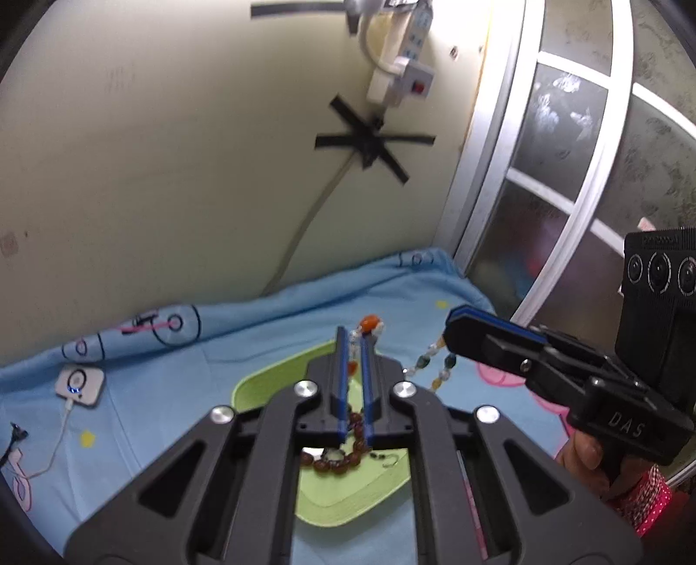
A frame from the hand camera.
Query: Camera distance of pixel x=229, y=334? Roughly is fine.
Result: Pixel x=229, y=334 sits about 0.33 metres away.
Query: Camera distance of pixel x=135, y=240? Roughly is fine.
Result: Pixel x=135, y=240 sits about 0.23 metres away.
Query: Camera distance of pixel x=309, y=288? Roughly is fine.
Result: Pixel x=309, y=288 sits about 0.39 metres away.
